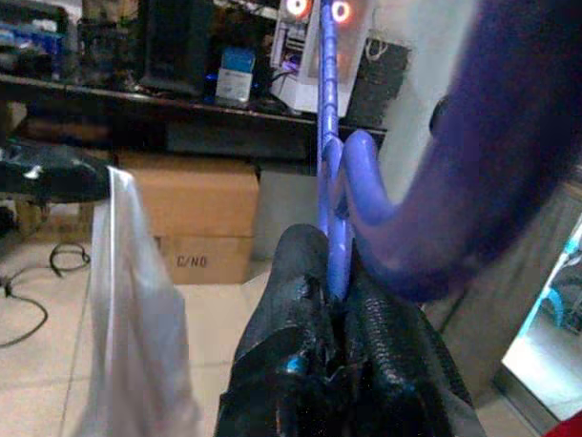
which nearer point 298,106 vs point 556,244: point 556,244
point 526,418 to point 76,89 dist: 157.8 cm
point 556,244 ↔ point 301,235 distance: 104.5 cm
depth reading for point 248,70: 126.8 cm
point 301,235-point 76,89 closer to camera: point 301,235
depth at point 526,418: 111.2 cm
